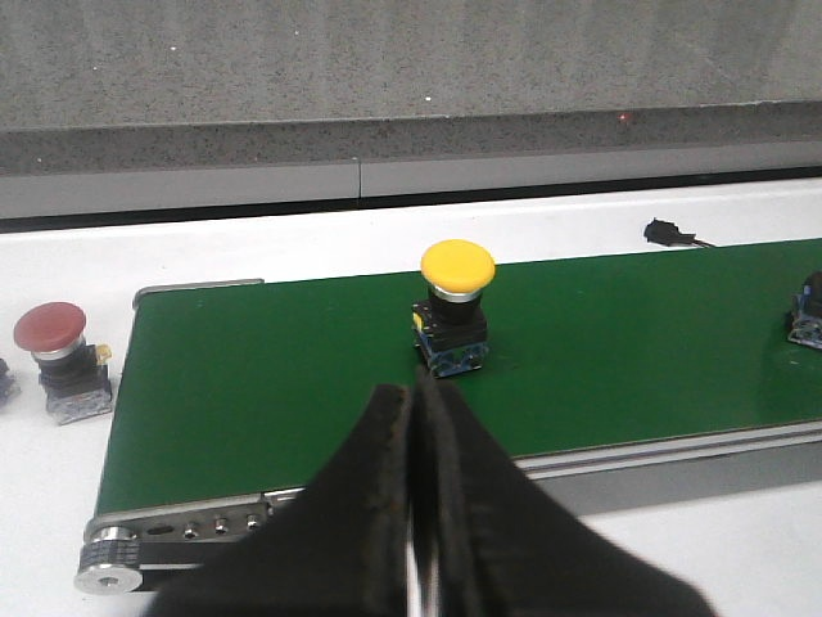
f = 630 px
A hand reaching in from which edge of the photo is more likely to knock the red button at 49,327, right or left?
left
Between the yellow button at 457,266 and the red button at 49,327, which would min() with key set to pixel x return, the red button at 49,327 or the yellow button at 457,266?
the red button
